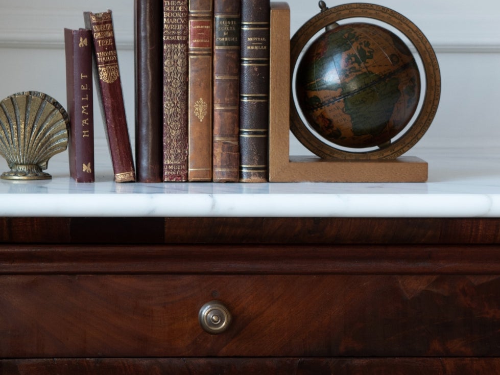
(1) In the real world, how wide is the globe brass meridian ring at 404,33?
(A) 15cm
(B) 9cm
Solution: A
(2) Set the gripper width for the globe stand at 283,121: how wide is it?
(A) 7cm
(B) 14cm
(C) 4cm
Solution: B
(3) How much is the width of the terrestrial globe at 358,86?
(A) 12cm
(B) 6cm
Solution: A
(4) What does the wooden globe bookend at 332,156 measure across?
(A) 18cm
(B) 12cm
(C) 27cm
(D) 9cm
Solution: A
